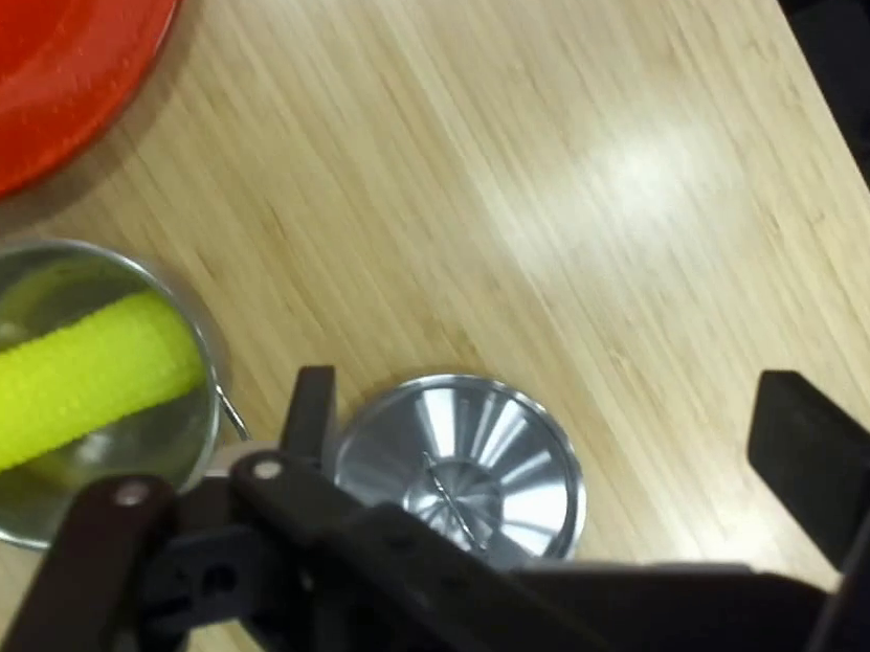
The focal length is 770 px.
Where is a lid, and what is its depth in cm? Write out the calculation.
Location: (455, 451)
Edges: (362, 408), (583, 516)
Span in pixels = sqrt((583 - 362)**2 + (516 - 408)**2) = 246 px
Physical span ~ 11.2 cm
Depth = focal length * physical span / span in pixels = 770 * 11.2 / 246 = 35.1 cm
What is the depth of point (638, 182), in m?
0.336
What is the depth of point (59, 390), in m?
0.303
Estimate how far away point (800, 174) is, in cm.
33.9
